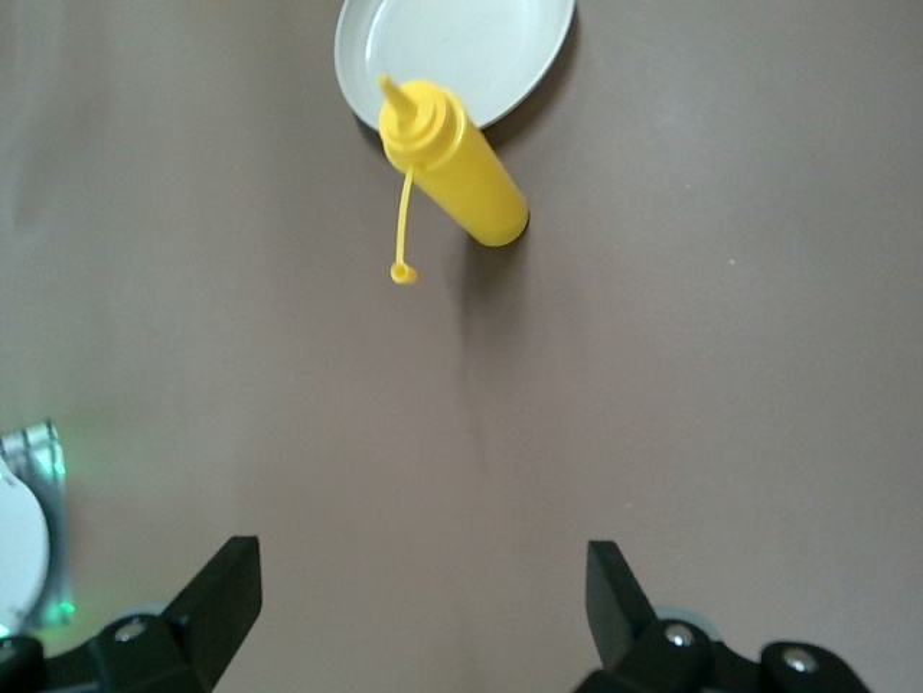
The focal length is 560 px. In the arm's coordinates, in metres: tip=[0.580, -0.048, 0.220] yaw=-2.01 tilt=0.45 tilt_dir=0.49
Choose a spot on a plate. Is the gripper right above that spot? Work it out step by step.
Plate: pixel (485, 49)
Going straight down, the gripper lands at: (568, 482)
Error right in the image ≈ -0.047 m
Error up in the image ≈ 0.323 m
Image right, in the arm's axes = (cos(yaw), sin(yaw)) = (cos(-2.01), sin(-2.01)) = (-0.425, -0.905)
Image up, in the arm's axes = (-sin(yaw), cos(yaw)) = (0.905, -0.425)
Move = error right * image right + error up * image up = -0.047 * (-0.425, -0.905) + 0.323 * (0.905, -0.425) = (0.312, -0.095) m
Goal = tip + move = (0.580, -0.048) + (0.312, -0.095) = (0.892, -0.143) m
Length of the move = sqrt(0.312^2 + (-0.095)^2) = 0.326 m
Lined up (within 0.02 m)? 0.326 >= 0.02, so no
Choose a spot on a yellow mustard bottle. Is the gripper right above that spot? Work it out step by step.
Yellow mustard bottle: pixel (430, 137)
Going straight down, the gripper lands at: (568, 482)
Error right in the image ≈ -0.032 m
Error up in the image ≈ 0.176 m
Image right, in the arm's axes = (cos(yaw), sin(yaw)) = (cos(-2.01), sin(-2.01)) = (-0.425, -0.905)
Image up, in the arm's axes = (-sin(yaw), cos(yaw)) = (0.905, -0.425)
Move = error right * image right + error up * image up = -0.032 * (-0.425, -0.905) + 0.176 * (0.905, -0.425) = (0.173, -0.046) m
Goal = tip + move = (0.580, -0.048) + (0.173, -0.046) = (0.753, -0.094) m
Length of the move = sqrt(0.173^2 + (-0.046)^2) = 0.179 m
Lined up (within 0.02 m)? 0.179 >= 0.02, so no
